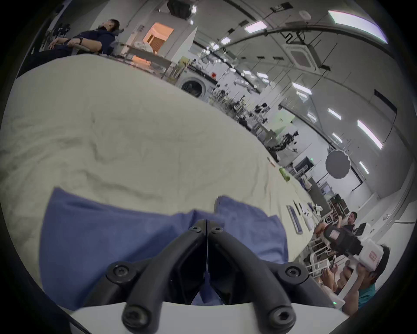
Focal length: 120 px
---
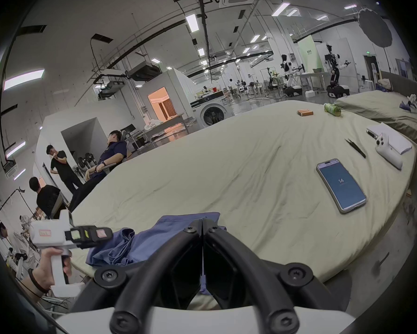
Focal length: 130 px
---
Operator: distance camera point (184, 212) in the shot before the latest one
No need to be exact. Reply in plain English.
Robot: The camera is 19 centimeters from point (184, 212) in the shot before the latest one.
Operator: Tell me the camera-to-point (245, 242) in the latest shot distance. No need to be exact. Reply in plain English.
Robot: That's 21 centimeters.
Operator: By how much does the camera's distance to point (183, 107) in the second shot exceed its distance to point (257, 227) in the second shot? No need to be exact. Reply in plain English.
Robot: That's about 632 centimeters.
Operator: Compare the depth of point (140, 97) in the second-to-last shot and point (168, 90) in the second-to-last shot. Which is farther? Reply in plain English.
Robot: Point (168, 90) in the second-to-last shot lies farther out.
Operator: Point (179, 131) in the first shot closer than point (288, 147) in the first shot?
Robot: yes
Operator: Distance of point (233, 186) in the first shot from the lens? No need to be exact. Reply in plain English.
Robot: It's about 33 centimeters away.
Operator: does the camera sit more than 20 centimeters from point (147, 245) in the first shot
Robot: no
